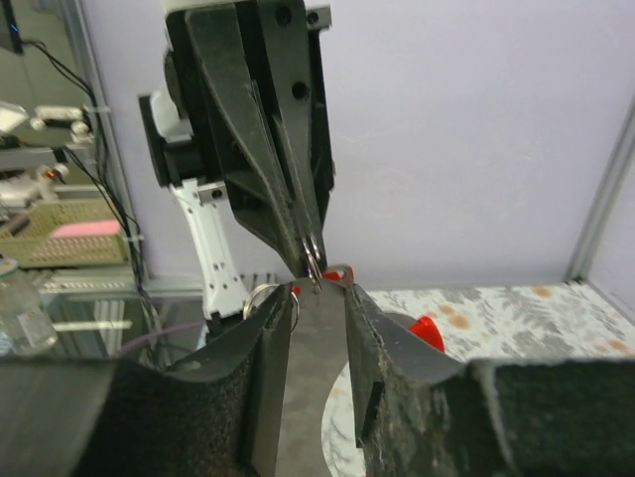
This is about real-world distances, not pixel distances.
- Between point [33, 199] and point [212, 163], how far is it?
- That's roughly 127.2 cm.
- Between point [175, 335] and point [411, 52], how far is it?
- That's roughly 67.6 cm.
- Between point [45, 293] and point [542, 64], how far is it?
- That's roughly 109.9 cm.
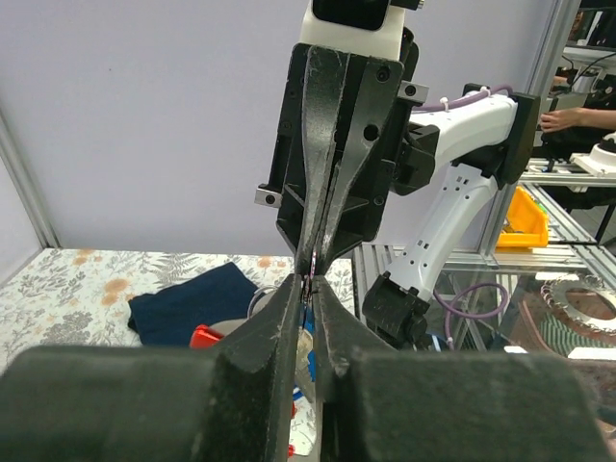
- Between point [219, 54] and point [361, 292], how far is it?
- That's roughly 51.6 cm.
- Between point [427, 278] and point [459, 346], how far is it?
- That's roughly 19.7 cm.
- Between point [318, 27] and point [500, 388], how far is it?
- That's roughly 20.6 cm.
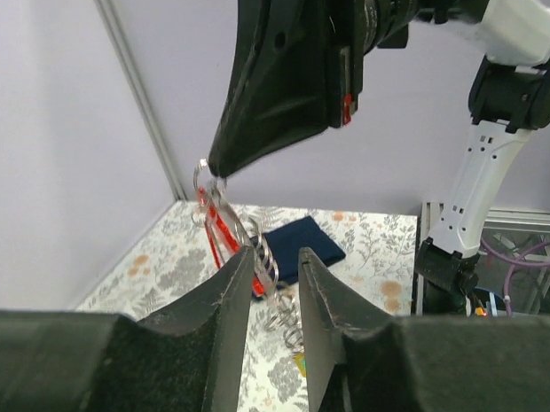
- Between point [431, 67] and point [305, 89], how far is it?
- That's roughly 59.4 cm.
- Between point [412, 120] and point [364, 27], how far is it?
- That's roughly 62.9 cm.
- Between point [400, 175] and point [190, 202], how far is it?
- That's roughly 61.7 cm.
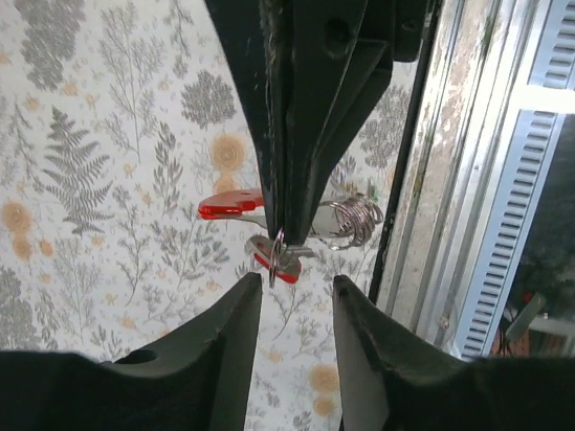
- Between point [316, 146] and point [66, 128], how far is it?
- That's roughly 46.4 cm.
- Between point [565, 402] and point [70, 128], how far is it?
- That's roughly 55.3 cm.
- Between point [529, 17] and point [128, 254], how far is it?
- That's roughly 49.6 cm.
